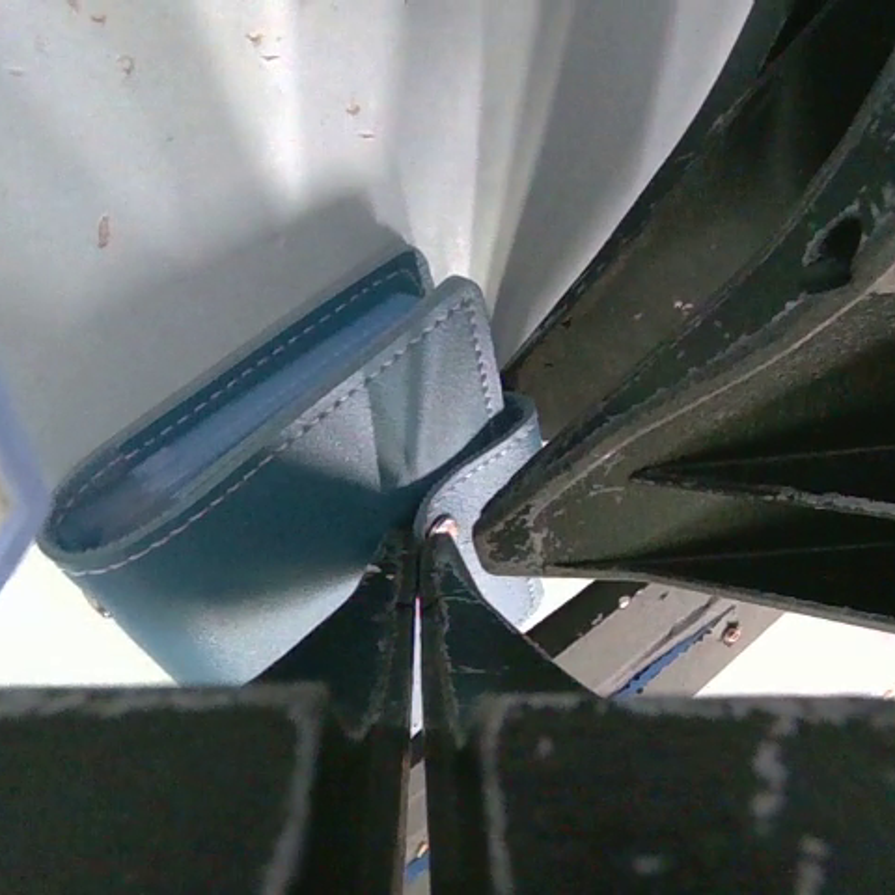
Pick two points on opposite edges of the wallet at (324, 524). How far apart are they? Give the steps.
Actual size ≈ 7.9 cm
Edge pixels: (140, 644), (520, 397)
Size in the image = √((520 - 140)² + (644 - 397)²) = 453 px
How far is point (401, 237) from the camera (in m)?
0.135
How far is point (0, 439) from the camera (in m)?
0.109
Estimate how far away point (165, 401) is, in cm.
12.2
